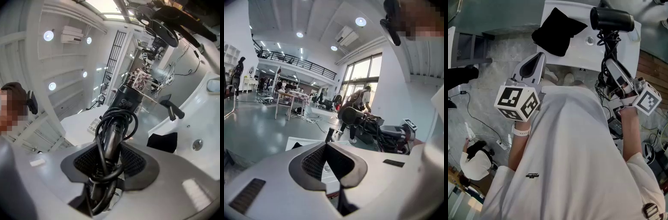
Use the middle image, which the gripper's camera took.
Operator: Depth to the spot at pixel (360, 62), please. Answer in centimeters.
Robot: 414.7 centimeters.
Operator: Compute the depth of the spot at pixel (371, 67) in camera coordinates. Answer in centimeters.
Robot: 332.4 centimeters.
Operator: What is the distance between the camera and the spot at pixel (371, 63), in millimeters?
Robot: 3293 millimeters.
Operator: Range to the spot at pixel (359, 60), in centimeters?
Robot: 423.6 centimeters.
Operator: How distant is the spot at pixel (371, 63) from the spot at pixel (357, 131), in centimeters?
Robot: 415.1 centimeters.
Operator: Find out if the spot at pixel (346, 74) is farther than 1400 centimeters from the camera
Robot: No.
